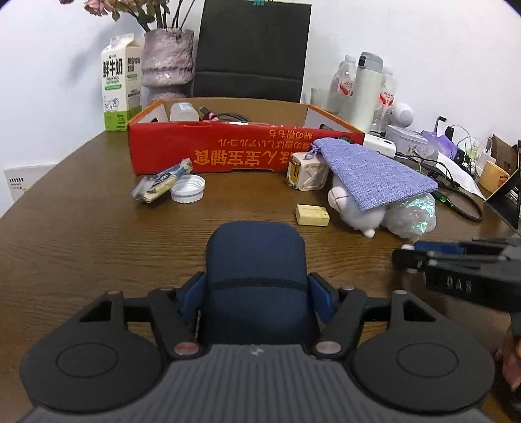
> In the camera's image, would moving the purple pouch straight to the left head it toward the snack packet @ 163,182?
yes
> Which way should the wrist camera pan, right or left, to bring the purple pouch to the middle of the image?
right
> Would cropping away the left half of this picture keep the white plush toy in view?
yes
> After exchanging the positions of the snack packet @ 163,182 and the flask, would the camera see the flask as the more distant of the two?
no
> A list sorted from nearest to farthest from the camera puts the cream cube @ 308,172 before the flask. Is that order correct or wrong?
correct
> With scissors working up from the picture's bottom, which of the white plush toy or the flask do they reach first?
the white plush toy
